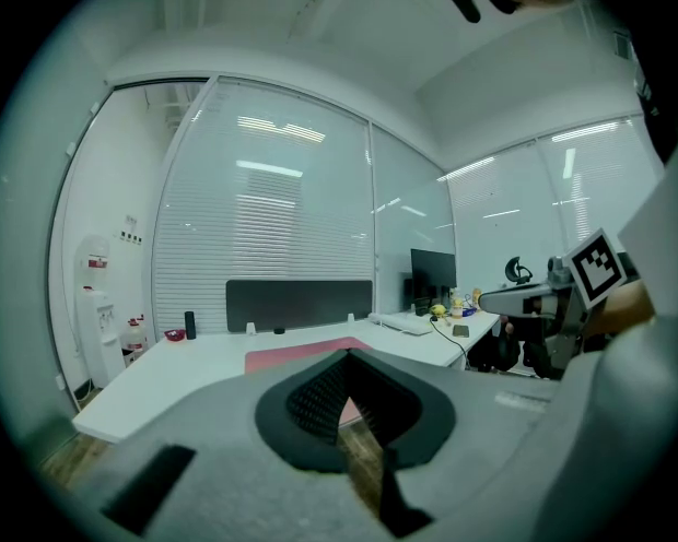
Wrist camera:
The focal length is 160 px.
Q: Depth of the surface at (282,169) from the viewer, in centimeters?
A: Roughly 79.6 cm from the viewpoint.
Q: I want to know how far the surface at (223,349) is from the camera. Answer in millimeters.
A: It's roughly 511 mm from the lens.
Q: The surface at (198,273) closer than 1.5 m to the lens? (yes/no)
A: Yes.
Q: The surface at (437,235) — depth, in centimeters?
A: The depth is 148.7 cm.
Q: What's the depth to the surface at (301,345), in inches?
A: It's about 23.7 in away.
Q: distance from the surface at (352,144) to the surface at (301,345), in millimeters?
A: I get 1303 mm.
